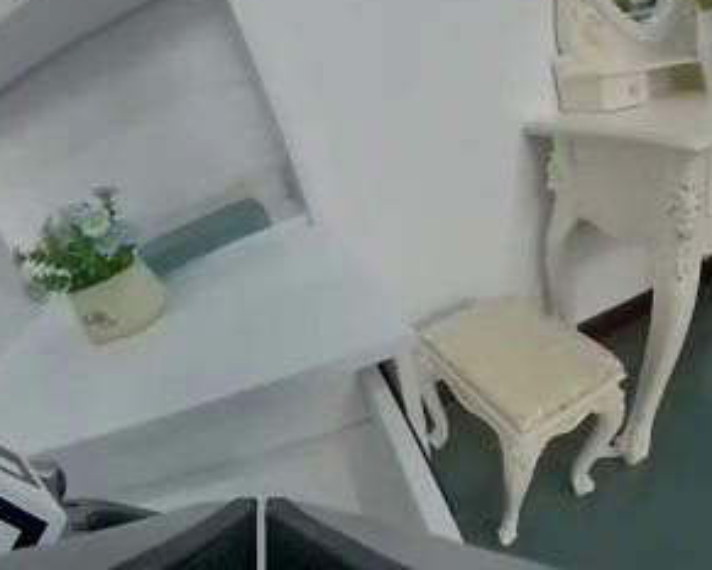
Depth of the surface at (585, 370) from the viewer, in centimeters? The surface at (585, 370) sits about 62.6 cm away.
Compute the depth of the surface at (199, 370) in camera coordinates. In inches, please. Approximately 11.9 in.
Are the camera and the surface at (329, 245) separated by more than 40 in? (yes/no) no
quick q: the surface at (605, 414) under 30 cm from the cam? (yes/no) no
